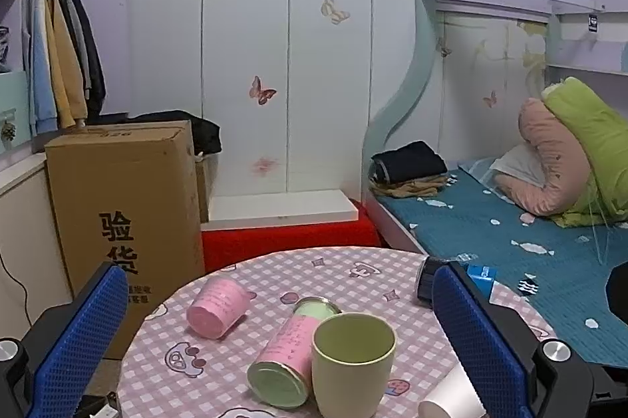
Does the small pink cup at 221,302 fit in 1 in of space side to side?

no

